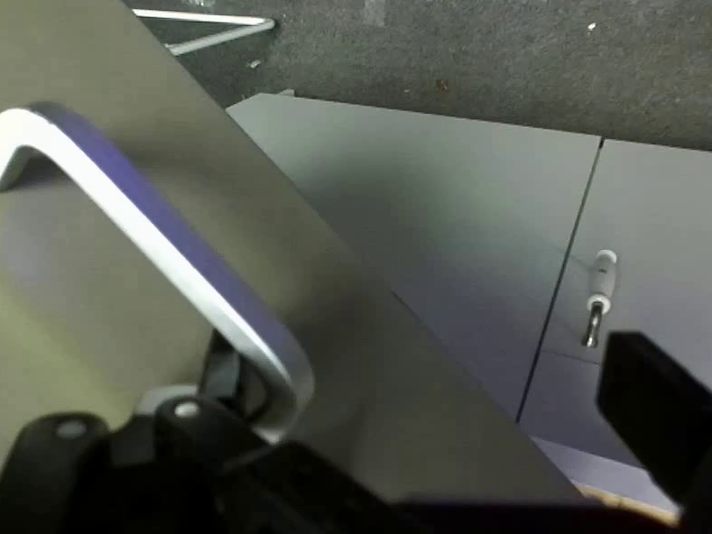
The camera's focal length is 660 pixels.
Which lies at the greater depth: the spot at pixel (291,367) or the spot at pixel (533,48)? The spot at pixel (533,48).
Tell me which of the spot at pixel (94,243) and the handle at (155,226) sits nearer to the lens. The handle at (155,226).
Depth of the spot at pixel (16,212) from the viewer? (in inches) 6.3 inches.
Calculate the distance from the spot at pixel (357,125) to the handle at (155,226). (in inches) 39.8 inches.
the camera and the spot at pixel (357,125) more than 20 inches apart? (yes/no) Yes.
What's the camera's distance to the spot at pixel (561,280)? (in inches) 26.1 inches.
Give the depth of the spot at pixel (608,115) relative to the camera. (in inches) 49.0 inches.
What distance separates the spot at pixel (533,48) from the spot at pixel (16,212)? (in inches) 47.8 inches.
